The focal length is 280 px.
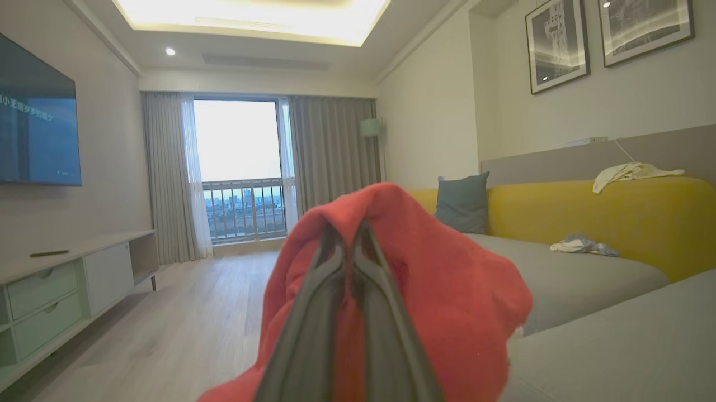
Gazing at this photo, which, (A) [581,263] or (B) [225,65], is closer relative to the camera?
(A) [581,263]

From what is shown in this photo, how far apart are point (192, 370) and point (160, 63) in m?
3.353

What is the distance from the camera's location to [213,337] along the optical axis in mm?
1372

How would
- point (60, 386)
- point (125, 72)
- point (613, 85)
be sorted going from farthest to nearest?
point (125, 72) > point (613, 85) > point (60, 386)

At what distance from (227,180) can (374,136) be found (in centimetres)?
208.4

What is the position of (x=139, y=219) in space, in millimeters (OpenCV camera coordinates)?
(-2184, 278, 2717)

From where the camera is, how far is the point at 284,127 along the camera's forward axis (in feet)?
11.960

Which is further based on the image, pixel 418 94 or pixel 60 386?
pixel 418 94

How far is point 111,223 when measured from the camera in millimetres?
2159

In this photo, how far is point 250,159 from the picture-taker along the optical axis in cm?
353.9

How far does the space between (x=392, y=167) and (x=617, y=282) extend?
120.71 inches

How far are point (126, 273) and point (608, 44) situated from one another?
3183 millimetres

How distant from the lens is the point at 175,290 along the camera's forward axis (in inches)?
83.72

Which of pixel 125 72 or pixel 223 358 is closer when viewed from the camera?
pixel 223 358

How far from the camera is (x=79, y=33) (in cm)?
185.7

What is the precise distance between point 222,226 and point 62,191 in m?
1.867

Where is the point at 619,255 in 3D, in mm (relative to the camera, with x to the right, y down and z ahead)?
(1146, 276, 1145)

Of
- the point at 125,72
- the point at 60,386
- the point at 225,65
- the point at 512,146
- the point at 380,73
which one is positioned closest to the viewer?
the point at 60,386

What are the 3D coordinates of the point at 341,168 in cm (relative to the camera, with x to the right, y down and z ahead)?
(-20.6, -33.6, 384.9)

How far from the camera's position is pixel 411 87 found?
3259mm

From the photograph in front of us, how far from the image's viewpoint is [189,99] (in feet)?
10.577

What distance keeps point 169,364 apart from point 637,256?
203.5 cm

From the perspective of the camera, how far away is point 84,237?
1785 mm
